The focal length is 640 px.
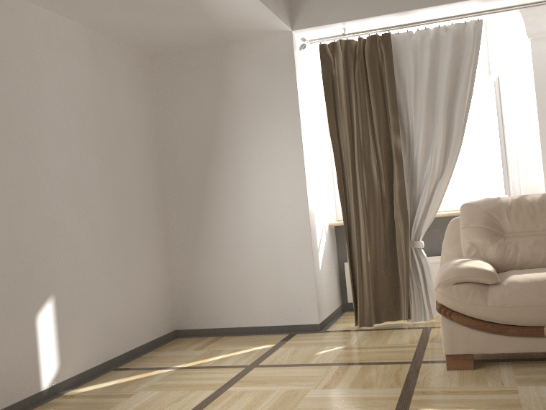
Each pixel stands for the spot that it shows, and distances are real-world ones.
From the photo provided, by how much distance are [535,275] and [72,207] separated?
2745 mm

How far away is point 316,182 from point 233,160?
0.71m

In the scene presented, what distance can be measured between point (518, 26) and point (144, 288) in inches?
145

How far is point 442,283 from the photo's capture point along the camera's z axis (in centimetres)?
340

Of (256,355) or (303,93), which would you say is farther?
(303,93)

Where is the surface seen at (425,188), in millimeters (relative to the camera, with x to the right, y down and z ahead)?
(1146, -122, 4769)

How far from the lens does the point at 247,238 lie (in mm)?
4993

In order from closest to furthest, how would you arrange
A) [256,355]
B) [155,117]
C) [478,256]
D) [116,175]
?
[478,256]
[256,355]
[116,175]
[155,117]

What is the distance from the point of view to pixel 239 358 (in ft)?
13.7

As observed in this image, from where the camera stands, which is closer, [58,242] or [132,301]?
[58,242]

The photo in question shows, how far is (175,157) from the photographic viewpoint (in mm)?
5164

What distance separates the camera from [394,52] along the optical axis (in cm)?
482

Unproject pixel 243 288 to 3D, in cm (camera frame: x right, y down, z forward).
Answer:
(-23, 65, 501)

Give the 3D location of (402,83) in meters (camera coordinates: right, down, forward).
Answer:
(0.98, -0.92, 4.81)

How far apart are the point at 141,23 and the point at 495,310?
2.93m

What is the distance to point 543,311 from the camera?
3.23 meters

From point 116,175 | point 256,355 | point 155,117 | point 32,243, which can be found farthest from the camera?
point 155,117

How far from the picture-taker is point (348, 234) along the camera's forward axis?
4.93 meters

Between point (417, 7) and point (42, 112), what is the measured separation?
2.68 meters

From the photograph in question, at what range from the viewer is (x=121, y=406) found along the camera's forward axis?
3.34 m

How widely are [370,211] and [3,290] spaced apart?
2612 millimetres

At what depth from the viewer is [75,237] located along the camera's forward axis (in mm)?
4009
